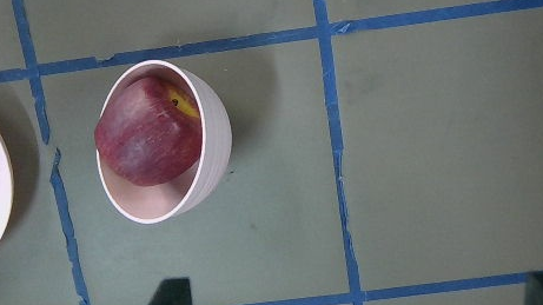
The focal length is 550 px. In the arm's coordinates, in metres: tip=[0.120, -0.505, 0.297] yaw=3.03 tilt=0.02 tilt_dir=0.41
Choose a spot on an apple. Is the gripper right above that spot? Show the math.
Apple: pixel (149, 131)
Where the gripper would land: (337, 120)
Gap right in the picture ≈ -0.136 m
Gap up in the picture ≈ 0.006 m, ignoring height (the point only appears below the landing spot because of the viewpoint)
Picture right, in the arm's axes = (cos(yaw), sin(yaw)) = (cos(3.03), sin(3.03)) = (-0.994, 0.111)
Picture up, in the arm's axes = (-sin(yaw), cos(yaw)) = (-0.111, -0.994)
Move = gap right · picture right + gap up · picture up = -0.136 · (-0.994, 0.111) + 0.006 · (-0.111, -0.994) = (0.135, -0.021) m
Target = tip + move = (0.120, -0.505) + (0.135, -0.021) = (0.255, -0.526) m
Distance to move = √(0.135² + (-0.021)²) = 0.137 m
Lined up (within 0.02 m)? 0.137 ≥ 0.02, so no
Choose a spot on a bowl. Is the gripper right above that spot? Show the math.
Bowl: pixel (145, 204)
Where the gripper would land: (337, 120)
Gap right in the picture ≈ -0.148 m
Gap up in the picture ≈ -0.054 m
Picture right, in the arm's axes = (cos(yaw), sin(yaw)) = (cos(3.03), sin(3.03)) = (-0.994, 0.111)
Picture up, in the arm's axes = (-sin(yaw), cos(yaw)) = (-0.111, -0.994)
Move = gap right · picture right + gap up · picture up = -0.148 · (-0.994, 0.111) + (-0.054) · (-0.111, -0.994) = (0.153, 0.037) m
Target = tip + move = (0.120, -0.505) + (0.153, 0.037) = (0.273, -0.468) m
Distance to move = √(0.153² + 0.037²) = 0.157 m
Lined up (within 0.02 m)? 0.157 ≥ 0.02, so no
